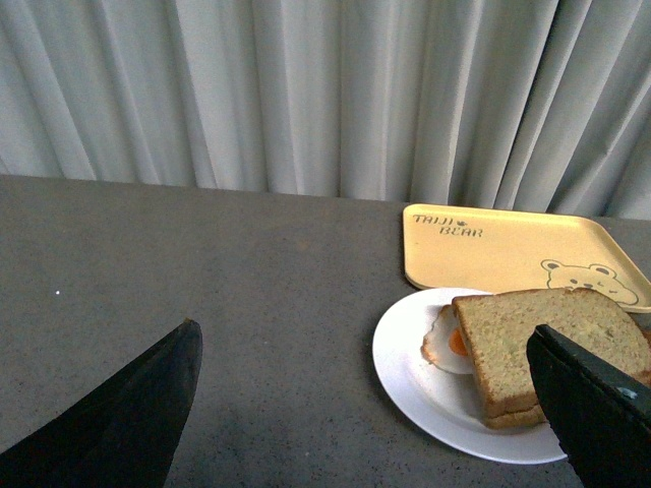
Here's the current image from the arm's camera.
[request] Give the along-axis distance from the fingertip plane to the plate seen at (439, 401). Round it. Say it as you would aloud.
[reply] Seventeen centimetres
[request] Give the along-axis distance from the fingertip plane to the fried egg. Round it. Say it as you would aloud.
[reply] Twenty-one centimetres
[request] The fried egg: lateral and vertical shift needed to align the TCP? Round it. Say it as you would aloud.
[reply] Right by eleven centimetres, down by twenty-one centimetres
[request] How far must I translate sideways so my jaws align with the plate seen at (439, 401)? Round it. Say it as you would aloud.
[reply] Right by nine centimetres
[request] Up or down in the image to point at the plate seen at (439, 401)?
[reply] Down
